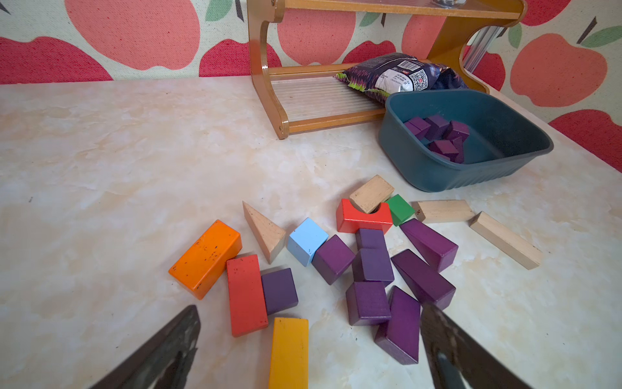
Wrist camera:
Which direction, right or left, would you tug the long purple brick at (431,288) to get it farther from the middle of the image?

Right

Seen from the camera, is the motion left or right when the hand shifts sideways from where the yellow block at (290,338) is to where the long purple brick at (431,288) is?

Right

